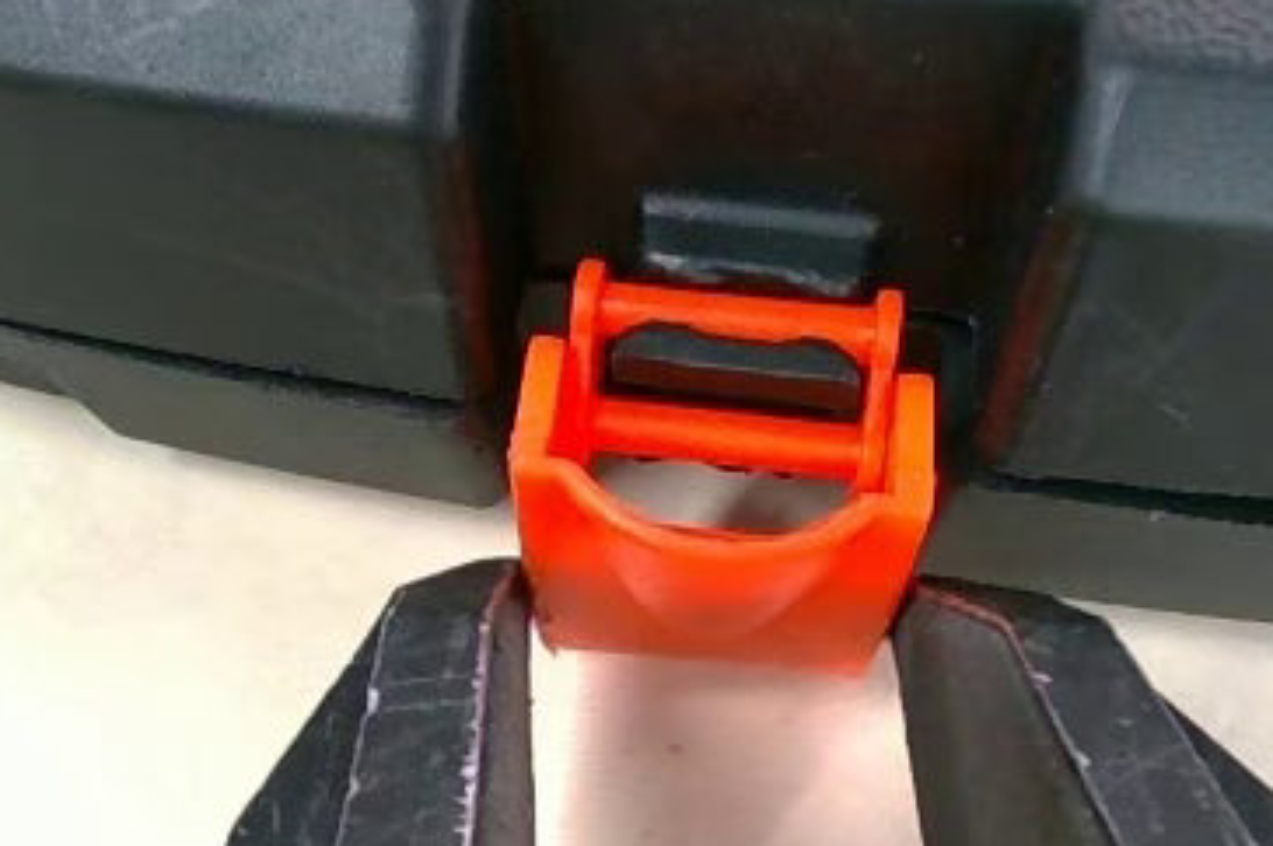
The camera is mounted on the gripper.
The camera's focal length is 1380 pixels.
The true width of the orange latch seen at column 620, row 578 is 2.7 centimetres.
